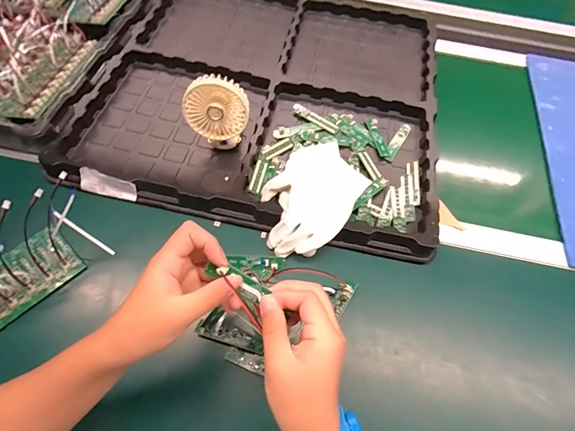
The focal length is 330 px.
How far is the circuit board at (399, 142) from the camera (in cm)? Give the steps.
Edges: (408, 124), (386, 159)
Real size ≈ 6.8 cm
Apparent size = √((408 - 386)² + (159 - 124)²) = 41 px
Distance from the camera = focal length × real size / apparent size = 330 × 6.8 / 41 = 54.7 cm
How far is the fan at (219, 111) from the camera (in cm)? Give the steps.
Edges: (219, 74), (219, 149)
Real size ≈ 10.9 cm
Apparent size = 149 - 74 = 75 px
Distance from the camera = focal length × real size / apparent size = 330 × 10.9 / 75 = 48.0 cm
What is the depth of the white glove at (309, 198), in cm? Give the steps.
Edges: (269, 248), (351, 166)
Real size ≈ 16.3 cm
Apparent size = √((351 - 269)² + (248 - 166)²) = 116 px
Distance from the camera = focal length × real size / apparent size = 330 × 16.3 / 116 = 46.4 cm
